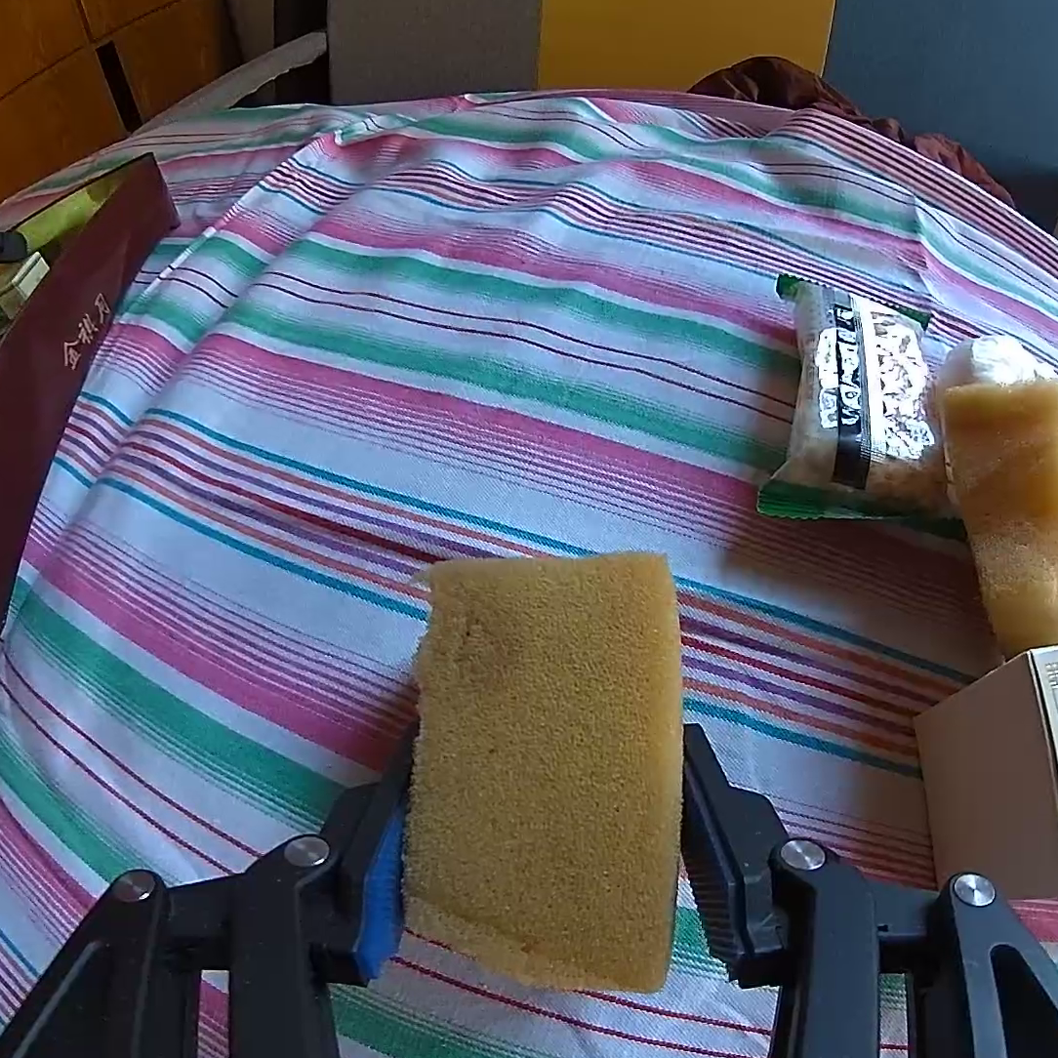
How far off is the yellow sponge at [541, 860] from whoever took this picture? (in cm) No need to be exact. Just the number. 9
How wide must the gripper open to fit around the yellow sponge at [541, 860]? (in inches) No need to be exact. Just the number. 2
